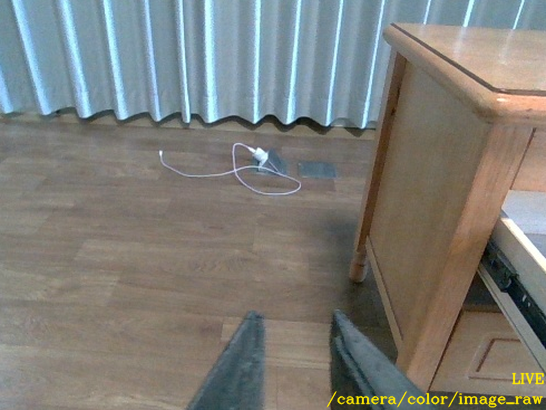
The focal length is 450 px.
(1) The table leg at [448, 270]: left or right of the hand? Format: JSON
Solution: {"estimate": "right"}
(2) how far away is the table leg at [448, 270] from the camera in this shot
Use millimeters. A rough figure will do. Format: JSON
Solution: {"estimate_mm": 482}
